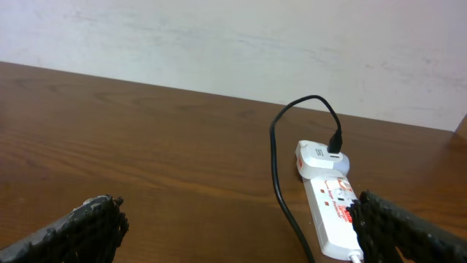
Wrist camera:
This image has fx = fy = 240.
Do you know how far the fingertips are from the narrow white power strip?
11.1 inches

